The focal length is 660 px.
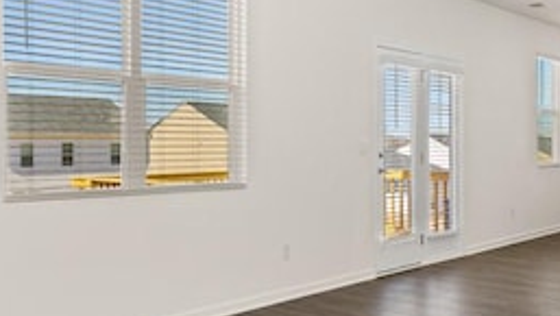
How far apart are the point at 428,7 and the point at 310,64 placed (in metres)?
2.00

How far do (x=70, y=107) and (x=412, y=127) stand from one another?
3.72 metres

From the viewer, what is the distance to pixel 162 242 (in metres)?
4.35

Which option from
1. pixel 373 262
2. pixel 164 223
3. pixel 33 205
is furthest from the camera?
pixel 373 262

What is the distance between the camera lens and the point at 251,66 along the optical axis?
192 inches

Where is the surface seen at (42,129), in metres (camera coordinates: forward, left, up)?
(3.76, 1.37, 0.16)

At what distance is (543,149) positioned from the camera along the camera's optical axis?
350 inches

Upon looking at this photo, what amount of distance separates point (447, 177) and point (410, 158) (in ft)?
2.43

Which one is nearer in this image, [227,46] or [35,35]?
[35,35]

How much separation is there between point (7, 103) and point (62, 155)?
446 mm

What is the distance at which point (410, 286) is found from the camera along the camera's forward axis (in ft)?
18.7

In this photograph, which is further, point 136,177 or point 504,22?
point 504,22

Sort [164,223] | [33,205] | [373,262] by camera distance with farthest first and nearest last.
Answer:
1. [373,262]
2. [164,223]
3. [33,205]

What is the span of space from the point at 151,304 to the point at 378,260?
2.50 meters

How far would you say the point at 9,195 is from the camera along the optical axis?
3.59m

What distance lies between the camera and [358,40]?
19.2 ft

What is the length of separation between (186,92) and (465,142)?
3.79 m

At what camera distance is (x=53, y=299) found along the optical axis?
379 centimetres

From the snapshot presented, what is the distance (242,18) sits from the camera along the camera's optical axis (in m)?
4.85

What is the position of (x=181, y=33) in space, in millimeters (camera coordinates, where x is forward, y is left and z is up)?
(4496, 677, 852)

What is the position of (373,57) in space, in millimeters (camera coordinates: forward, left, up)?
(6028, -841, 912)

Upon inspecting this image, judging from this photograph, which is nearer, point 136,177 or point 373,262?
point 136,177

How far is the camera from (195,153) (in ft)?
15.1
